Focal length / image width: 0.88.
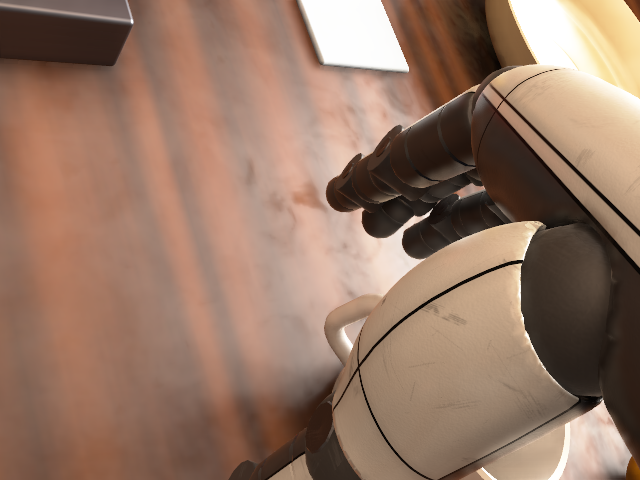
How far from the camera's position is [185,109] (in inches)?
13.71

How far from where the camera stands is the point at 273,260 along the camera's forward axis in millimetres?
342

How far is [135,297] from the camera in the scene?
0.940 feet

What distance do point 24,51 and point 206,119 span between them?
0.105m

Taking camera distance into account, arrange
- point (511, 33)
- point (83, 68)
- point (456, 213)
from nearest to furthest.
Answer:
1. point (456, 213)
2. point (83, 68)
3. point (511, 33)

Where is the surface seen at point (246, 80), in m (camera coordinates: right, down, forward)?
(-0.050, -0.109, 0.386)

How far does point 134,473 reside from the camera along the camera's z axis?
0.839ft

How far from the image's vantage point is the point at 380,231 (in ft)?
0.937

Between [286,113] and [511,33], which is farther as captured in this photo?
[511,33]

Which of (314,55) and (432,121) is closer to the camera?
(432,121)

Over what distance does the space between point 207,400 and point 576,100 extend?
0.749 ft

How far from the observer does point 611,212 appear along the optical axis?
96 mm

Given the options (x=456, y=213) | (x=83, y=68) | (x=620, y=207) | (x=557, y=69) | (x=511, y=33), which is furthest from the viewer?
(x=511, y=33)

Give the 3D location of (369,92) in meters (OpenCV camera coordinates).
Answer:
(0.040, -0.119, 0.458)

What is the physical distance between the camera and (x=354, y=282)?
1.221 feet

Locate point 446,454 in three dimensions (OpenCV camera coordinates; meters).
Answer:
(0.025, 0.043, 0.113)

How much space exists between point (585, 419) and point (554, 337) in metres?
0.418

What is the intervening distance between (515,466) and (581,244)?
233 mm

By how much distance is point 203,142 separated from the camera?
1.137ft

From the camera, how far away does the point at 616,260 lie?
0.091 m

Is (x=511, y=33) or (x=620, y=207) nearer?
(x=620, y=207)

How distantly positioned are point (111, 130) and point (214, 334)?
12.7cm
